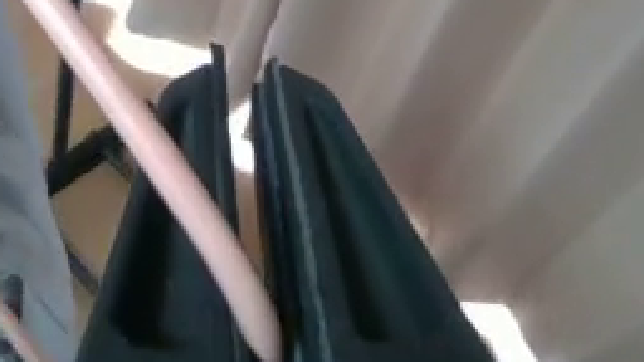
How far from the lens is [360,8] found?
98.2 cm

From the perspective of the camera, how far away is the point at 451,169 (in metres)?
1.079

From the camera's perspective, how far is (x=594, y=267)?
1.053 meters

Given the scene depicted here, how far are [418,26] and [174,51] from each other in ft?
1.548

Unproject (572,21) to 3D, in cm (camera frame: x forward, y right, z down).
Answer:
(83.9, 24.0, -15.8)

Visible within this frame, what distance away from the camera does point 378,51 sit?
1015mm

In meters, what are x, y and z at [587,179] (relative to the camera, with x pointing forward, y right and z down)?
(0.963, 0.287, -0.003)

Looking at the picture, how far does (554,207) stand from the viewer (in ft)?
3.335

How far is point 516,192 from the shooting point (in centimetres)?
103.8

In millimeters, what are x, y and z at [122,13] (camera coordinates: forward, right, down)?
(1321, -336, -280)

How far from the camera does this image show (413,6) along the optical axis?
3.057 ft

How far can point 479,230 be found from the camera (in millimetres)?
1123

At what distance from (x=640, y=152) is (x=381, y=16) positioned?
1.020ft

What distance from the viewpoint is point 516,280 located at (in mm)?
1143
